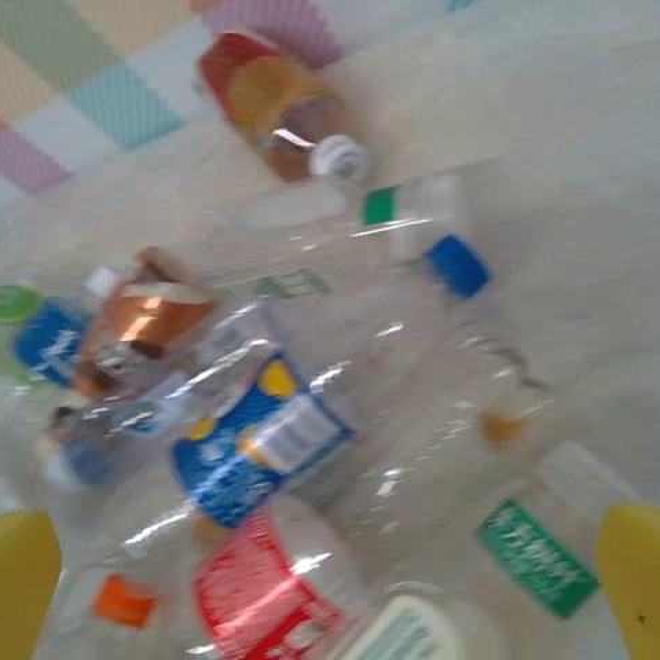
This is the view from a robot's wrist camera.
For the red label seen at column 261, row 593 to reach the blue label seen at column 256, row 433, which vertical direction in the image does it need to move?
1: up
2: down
1
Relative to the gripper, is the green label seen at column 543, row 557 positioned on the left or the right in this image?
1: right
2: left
1
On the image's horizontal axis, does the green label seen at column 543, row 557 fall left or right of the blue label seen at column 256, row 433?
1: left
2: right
2
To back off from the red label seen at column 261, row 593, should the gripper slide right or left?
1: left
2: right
2
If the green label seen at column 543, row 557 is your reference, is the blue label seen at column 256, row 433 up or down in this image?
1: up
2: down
1
